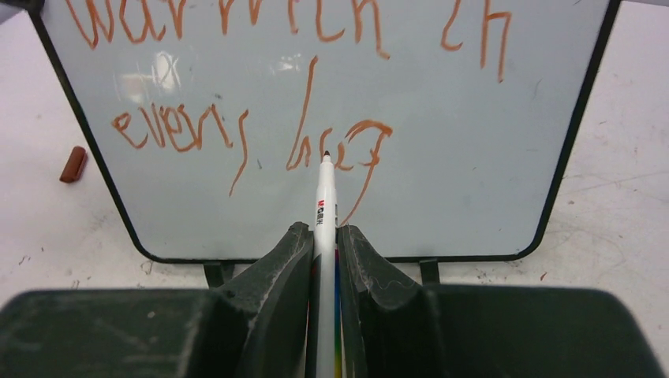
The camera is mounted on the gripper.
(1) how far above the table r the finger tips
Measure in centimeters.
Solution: ~13.0 centimeters
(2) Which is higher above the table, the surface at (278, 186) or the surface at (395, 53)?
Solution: the surface at (395, 53)
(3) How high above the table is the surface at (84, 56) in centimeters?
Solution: ~15.7 centimeters
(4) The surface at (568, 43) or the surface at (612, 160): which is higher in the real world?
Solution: the surface at (568, 43)
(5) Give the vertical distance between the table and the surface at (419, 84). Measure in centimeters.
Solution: ~13.6 centimeters
